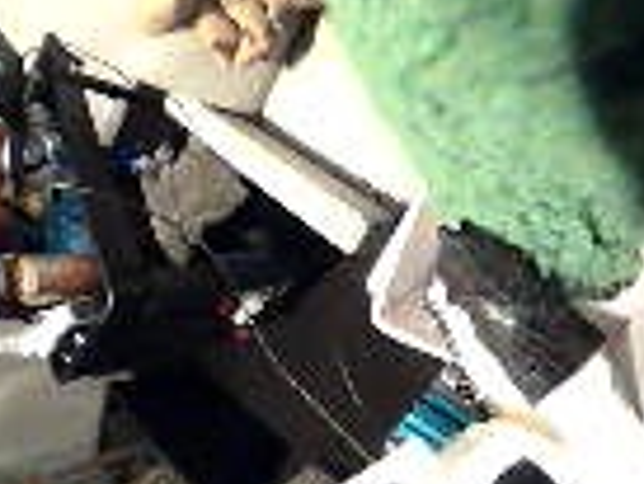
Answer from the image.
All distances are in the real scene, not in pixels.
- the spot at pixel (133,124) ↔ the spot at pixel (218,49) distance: 168.2 cm
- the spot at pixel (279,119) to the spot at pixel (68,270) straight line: 64.9 cm
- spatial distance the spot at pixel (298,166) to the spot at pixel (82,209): 47.4 cm
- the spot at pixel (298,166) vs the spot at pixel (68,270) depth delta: 18.8 cm
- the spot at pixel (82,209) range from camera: 65.5 cm
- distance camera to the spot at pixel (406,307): 31.4 cm
